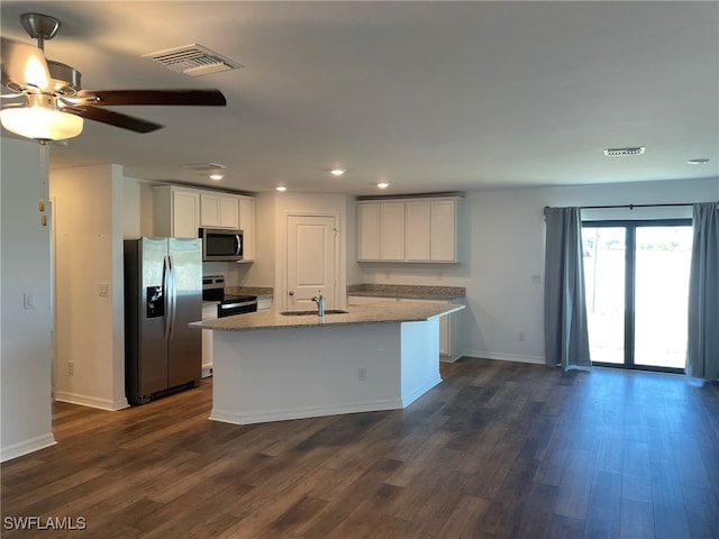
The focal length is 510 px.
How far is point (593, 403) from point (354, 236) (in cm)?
392

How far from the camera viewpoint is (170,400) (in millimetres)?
5090

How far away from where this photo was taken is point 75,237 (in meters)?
4.92

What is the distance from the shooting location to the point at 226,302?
20.1ft

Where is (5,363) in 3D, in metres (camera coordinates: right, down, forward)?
(-2.54, 0.67, 3.64)

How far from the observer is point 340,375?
15.3ft

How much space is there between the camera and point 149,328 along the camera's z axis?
500 centimetres

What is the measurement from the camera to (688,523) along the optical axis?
2.76 m

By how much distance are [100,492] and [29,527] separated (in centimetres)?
43

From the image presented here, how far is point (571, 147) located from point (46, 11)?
353 cm

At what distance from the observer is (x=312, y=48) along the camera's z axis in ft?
6.78

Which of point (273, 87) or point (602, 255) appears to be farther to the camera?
point (602, 255)

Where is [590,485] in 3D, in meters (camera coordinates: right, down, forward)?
(1.46, 1.36, 3.21)

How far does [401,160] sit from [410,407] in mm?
2290

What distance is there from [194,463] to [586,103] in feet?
11.1

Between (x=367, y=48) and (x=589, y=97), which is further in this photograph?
(x=589, y=97)

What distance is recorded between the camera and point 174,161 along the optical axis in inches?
180

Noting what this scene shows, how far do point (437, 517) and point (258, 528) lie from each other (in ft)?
3.21

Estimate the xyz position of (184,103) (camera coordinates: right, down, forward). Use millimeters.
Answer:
(-717, -680, 2088)

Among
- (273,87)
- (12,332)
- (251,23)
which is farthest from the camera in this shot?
(12,332)

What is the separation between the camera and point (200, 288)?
5586 millimetres

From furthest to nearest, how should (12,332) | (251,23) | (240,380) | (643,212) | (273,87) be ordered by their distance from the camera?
(643,212), (240,380), (12,332), (273,87), (251,23)
